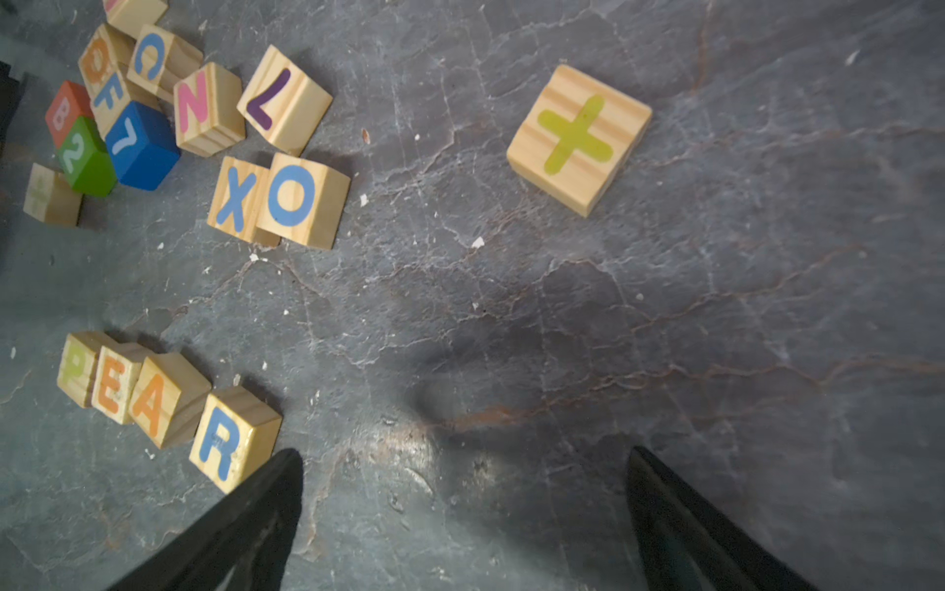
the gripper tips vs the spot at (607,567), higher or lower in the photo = higher
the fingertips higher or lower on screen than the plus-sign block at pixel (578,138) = lower
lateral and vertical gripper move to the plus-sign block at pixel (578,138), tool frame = 3.2 centimeters right and 8.1 centimeters up
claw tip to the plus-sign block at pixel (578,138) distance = 9.6 centimeters
